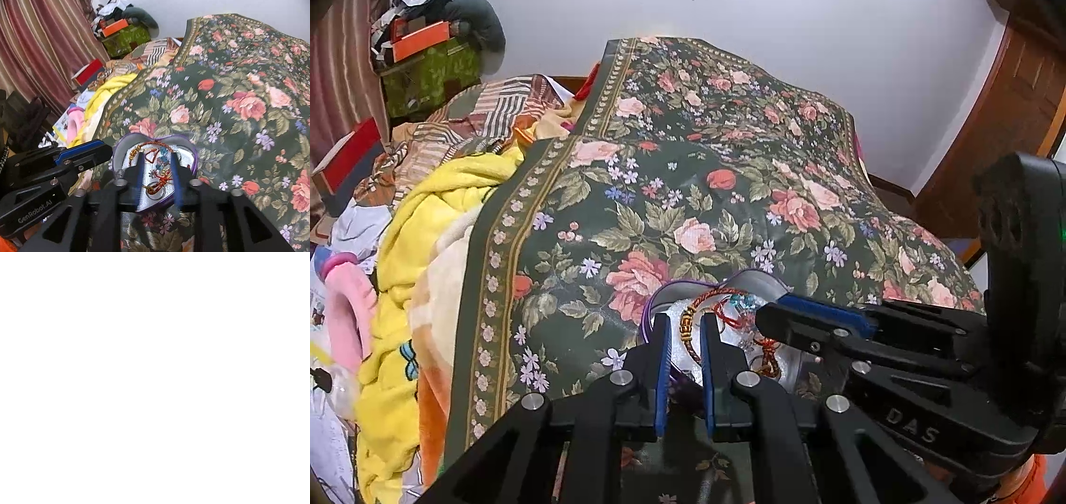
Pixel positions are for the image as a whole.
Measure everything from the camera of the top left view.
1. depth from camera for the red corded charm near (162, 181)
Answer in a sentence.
It's about 13.5cm away.
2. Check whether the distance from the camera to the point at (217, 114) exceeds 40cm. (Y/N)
N
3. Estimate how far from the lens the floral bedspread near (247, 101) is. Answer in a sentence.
The camera is 15.8cm from the floral bedspread near (247, 101).
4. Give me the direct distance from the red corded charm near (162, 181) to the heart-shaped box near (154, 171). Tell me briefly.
approx 1.6cm
